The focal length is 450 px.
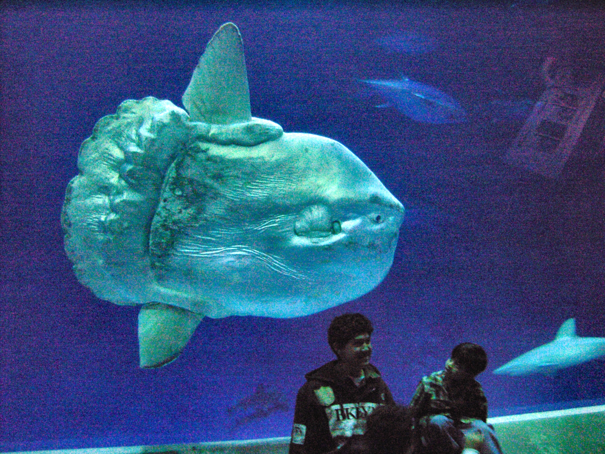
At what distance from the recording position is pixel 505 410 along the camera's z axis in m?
2.95

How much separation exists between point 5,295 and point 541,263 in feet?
11.0

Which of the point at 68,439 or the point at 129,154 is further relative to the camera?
the point at 68,439

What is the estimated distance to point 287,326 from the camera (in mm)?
2709

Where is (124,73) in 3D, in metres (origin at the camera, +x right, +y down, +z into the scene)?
(-1.03, -0.89, 2.58)

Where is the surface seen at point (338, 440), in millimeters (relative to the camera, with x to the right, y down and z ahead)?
(110, 653, 1368)

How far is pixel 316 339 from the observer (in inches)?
107

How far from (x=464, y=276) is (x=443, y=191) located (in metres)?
0.57

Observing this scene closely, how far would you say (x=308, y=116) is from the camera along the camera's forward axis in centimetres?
265

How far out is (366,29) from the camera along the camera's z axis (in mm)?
2695

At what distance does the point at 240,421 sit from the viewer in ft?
8.87

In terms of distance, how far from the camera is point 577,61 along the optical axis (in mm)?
2879

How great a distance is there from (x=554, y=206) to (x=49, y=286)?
3.22 meters

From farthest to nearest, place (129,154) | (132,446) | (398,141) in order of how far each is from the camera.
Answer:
1. (398,141)
2. (132,446)
3. (129,154)

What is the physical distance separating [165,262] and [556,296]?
2730 millimetres

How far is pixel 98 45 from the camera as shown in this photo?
8.50 ft

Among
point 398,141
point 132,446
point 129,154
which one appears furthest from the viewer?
point 398,141

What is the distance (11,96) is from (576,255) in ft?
12.2

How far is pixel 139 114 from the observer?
1451 mm

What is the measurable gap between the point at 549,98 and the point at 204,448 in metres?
2.89

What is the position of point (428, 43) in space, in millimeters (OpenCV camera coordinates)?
(779, -1141, 2768)

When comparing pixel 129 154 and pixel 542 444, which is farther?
pixel 542 444
